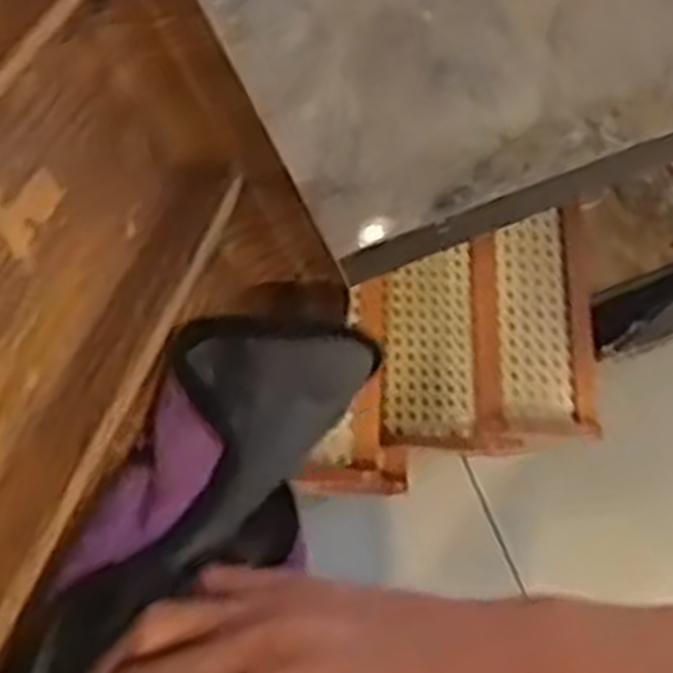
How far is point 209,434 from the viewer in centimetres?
41.5

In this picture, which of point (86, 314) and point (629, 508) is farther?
point (629, 508)

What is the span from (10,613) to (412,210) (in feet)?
1.131

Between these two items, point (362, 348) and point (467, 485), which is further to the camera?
point (467, 485)

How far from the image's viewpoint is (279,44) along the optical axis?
0.613 meters

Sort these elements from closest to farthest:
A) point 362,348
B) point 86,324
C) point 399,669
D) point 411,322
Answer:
point 399,669 < point 86,324 < point 362,348 < point 411,322

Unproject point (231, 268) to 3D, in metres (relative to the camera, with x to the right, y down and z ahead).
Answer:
(-0.047, -0.031, 0.489)

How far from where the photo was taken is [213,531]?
404mm

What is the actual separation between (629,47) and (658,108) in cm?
4.1

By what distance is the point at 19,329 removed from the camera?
376 mm

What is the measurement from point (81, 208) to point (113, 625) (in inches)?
5.71

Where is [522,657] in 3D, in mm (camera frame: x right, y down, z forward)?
(58, 99, 372)

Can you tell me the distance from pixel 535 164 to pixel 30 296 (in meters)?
0.323

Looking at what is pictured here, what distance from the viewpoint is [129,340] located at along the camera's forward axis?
1.282 feet

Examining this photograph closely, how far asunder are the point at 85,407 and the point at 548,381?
22.85 inches

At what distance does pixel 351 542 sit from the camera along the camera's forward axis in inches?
58.97

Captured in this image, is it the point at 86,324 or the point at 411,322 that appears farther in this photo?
the point at 411,322

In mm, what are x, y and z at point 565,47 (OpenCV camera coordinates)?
(135, -169, 625)

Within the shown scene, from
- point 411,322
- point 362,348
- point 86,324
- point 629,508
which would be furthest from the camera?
point 629,508

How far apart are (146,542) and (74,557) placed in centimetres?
2.4

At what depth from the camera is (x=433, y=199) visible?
0.608 metres

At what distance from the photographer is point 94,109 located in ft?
1.352

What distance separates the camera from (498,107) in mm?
608
